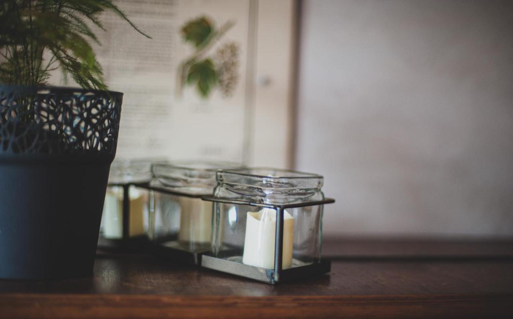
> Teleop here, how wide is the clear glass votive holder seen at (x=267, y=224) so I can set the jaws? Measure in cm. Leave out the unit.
8.5
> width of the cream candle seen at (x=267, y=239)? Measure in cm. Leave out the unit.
3.7
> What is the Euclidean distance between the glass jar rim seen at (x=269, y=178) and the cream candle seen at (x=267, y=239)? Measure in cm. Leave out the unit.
4.6
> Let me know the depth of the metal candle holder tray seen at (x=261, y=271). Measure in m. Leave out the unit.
0.544
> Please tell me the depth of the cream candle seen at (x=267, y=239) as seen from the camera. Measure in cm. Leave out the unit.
54.2
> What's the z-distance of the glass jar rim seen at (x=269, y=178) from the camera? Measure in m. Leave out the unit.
0.546
